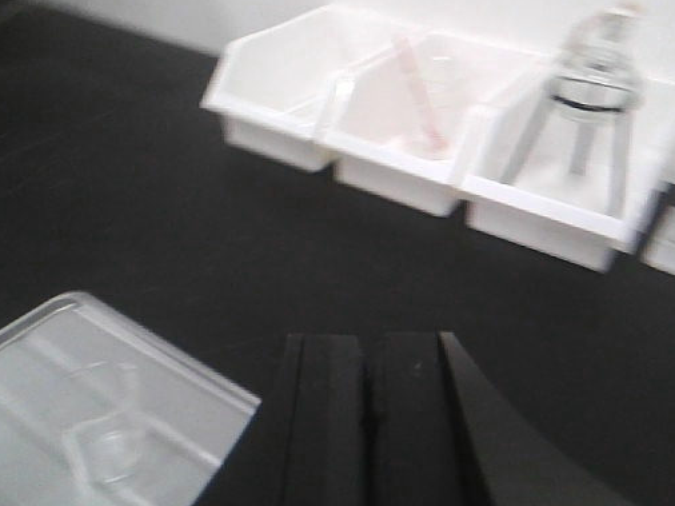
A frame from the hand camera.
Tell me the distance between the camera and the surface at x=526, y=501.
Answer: approximately 7.0cm
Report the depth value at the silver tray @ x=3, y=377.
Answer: approximately 49.2cm
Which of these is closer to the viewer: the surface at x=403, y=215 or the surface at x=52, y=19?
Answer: the surface at x=403, y=215
